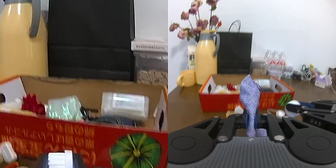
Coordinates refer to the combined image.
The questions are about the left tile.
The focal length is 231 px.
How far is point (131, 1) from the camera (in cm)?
56.2
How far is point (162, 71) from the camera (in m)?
0.559
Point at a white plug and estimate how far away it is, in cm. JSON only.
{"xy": [8, 151], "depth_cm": 29.8}
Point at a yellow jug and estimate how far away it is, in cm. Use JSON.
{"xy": [22, 41], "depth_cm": 56.5}
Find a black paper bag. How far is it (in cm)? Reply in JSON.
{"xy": [90, 29], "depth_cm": 62.8}
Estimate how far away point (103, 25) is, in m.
0.605
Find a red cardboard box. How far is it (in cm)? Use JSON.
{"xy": [90, 141], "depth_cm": 26.2}
